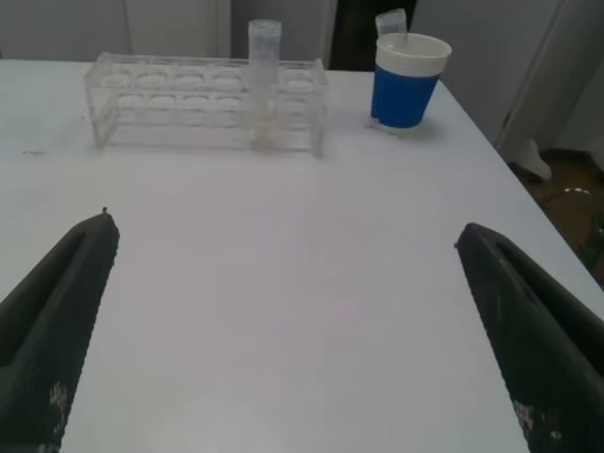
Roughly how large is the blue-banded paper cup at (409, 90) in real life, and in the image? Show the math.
Actual size: about 10.5 cm
Opposite edges: (406, 129), (414, 34)
Size in the image = sqrt((414 - 406)^2 + (129 - 34)^2) = 95 px
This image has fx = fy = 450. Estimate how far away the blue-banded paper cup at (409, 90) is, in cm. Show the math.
Depth = focal length * actual size / size in the image = 450 * 10.5 / 95 = 49.7 cm
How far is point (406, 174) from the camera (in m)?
0.451
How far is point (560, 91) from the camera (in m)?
1.615
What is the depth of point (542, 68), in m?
1.438
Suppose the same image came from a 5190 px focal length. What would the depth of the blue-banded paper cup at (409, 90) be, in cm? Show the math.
Depth = focal length * actual size / size in the image = 5190 * 10.5 / 95 = 573.6 cm
